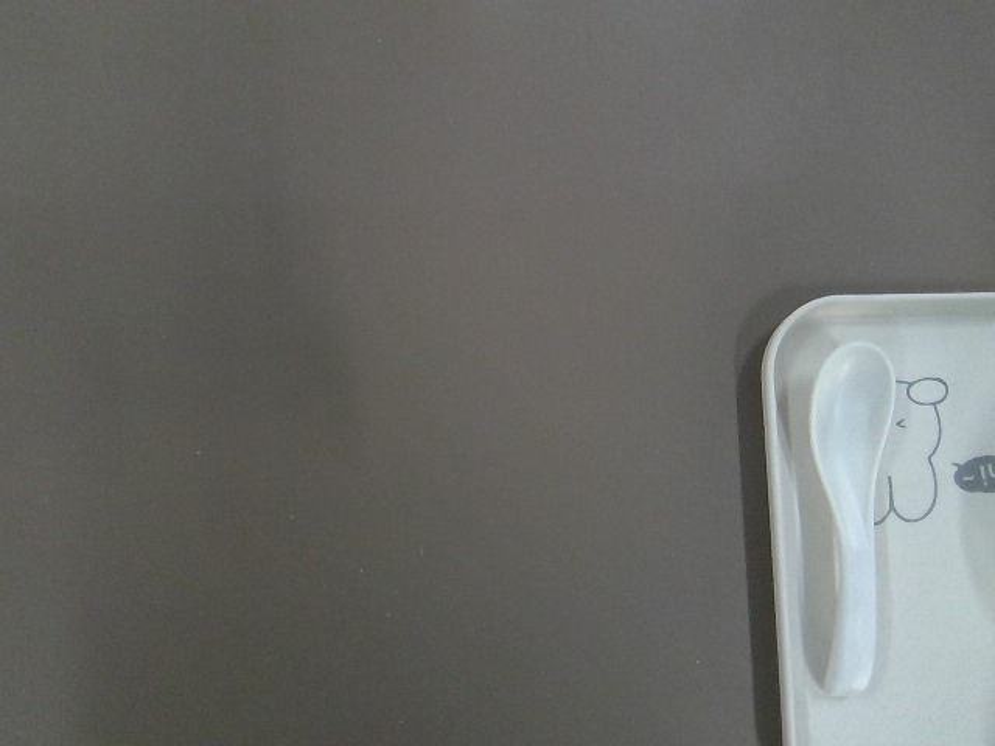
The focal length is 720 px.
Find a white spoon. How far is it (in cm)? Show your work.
Pixel: (855, 381)
Endpoints: (830, 693), (857, 342)
Size in pixels = √((857 - 830)² + (693 - 342)²) = 352 px
True size ≈ 14.6 cm
Depth = focal length · true size / size in pixels = 720 · 14.6 / 352 = 29.9 cm
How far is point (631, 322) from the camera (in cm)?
31.1
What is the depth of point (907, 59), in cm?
33.1
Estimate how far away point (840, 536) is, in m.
0.30
